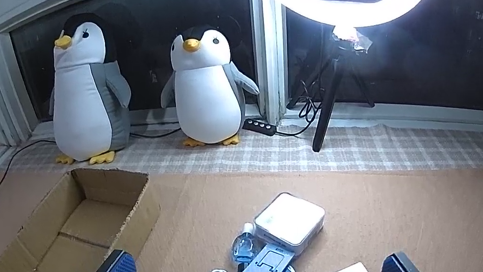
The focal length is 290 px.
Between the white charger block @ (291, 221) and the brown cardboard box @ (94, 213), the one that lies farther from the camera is the brown cardboard box.
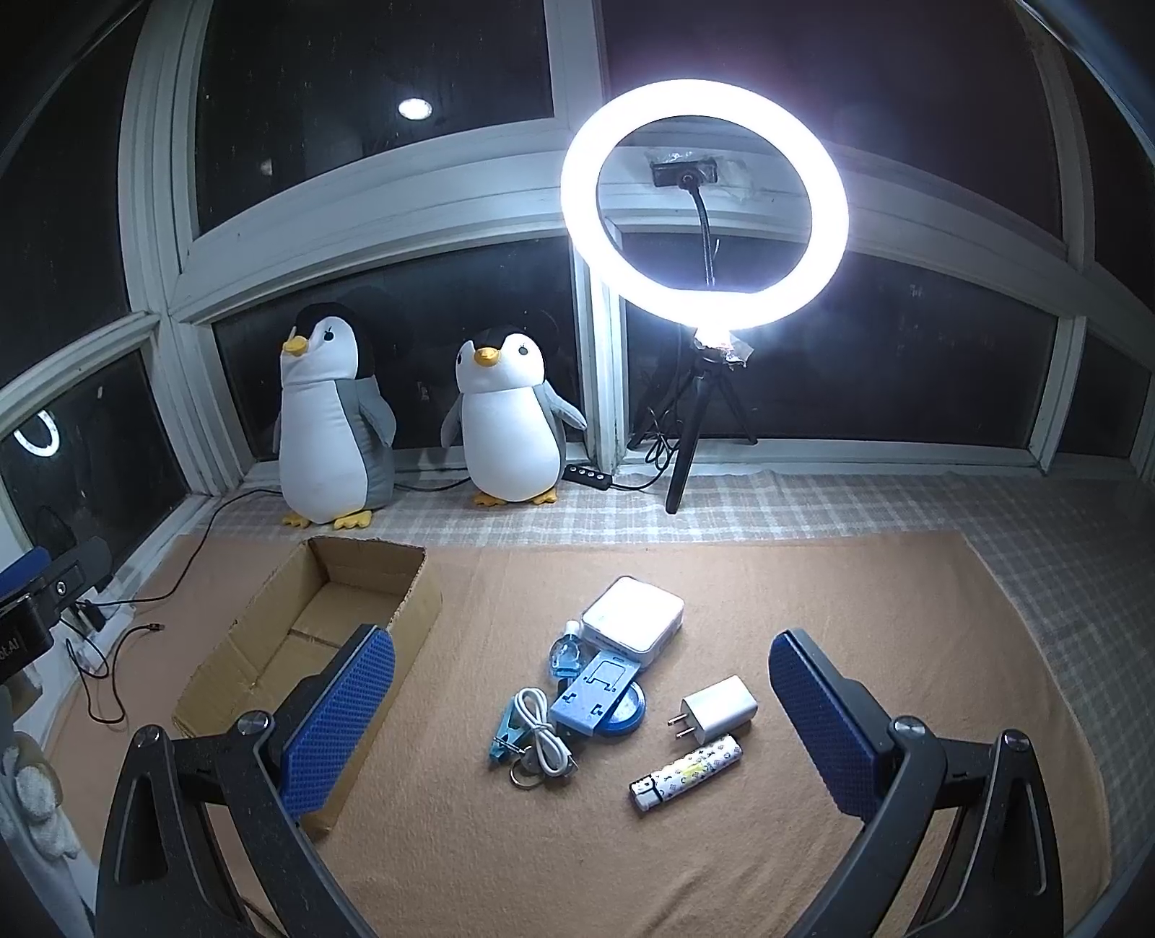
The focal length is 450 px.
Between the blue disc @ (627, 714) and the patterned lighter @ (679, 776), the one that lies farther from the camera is the blue disc.
